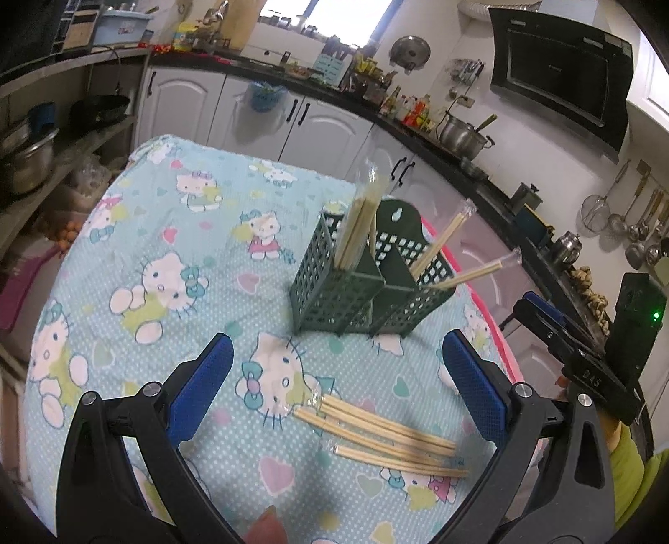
Operator: Compute the norm of the vector from the spot at pixel (306, 109) to the spot at pixel (392, 420). (Unit: centimeters)
Robot: 129.3 centimetres.
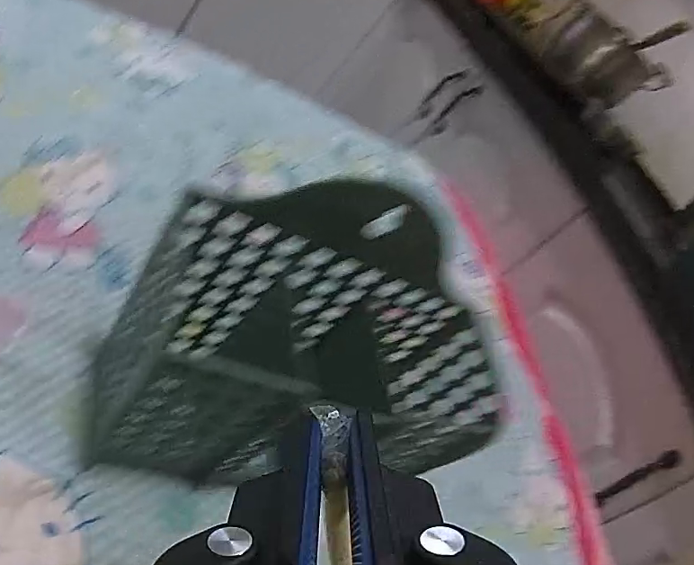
Operator: Compute the norm of the vector from the spot at pixel (489, 398) to the spot at pixel (298, 487). (Unit: centimeters)
Robot: 19.6 centimetres.
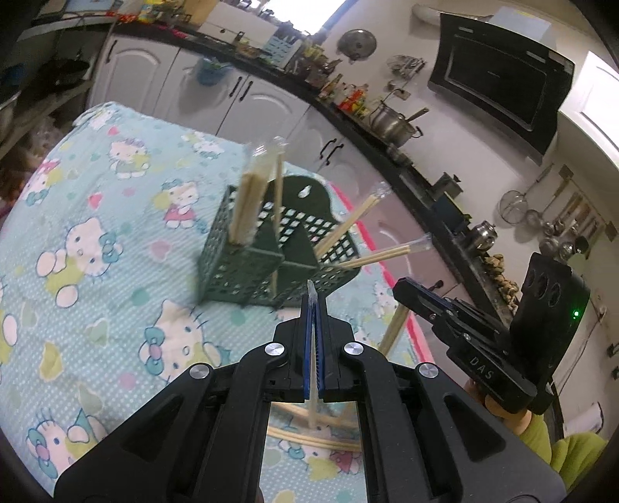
Operator: Compute the norm of the vector from the spot at pixel (178, 158) to the spot at pixel (445, 358). (Unit: centimeters)
Robot: 77.8 centimetres.
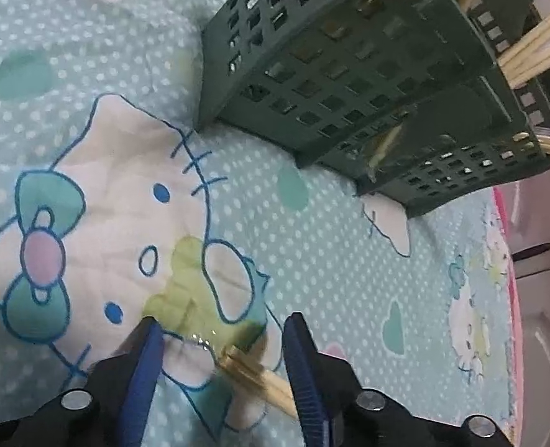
Operator: Compute the norm of the vector from the spot at pixel (104, 206) to the spot at pixel (203, 192). (Unit: centimeters)
Robot: 3.9 centimetres.
